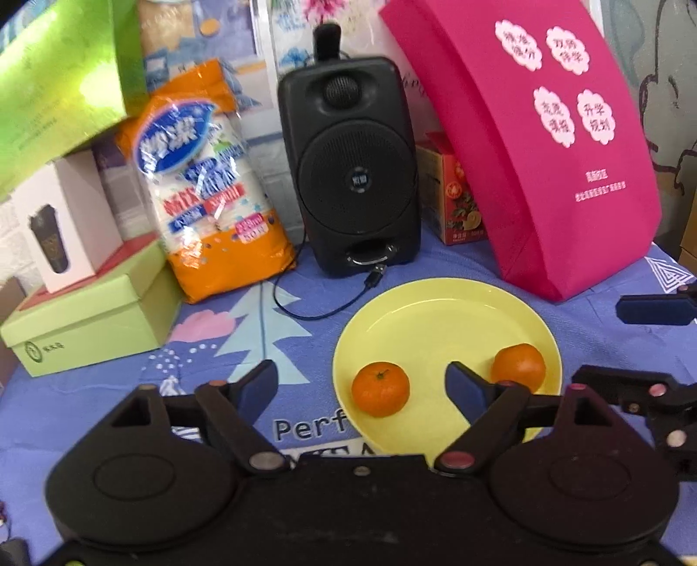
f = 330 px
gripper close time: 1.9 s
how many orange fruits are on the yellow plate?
two of them
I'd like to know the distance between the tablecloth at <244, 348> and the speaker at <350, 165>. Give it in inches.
8.1
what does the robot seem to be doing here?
picking up or placing fruit at the plate
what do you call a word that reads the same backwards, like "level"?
a palindrome
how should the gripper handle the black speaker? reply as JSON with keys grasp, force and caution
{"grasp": "by the top handle or the sides of the body", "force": "moderate", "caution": "don't press on the front grille or snag the cable"}
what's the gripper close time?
The gripper close time is 1.9 s.
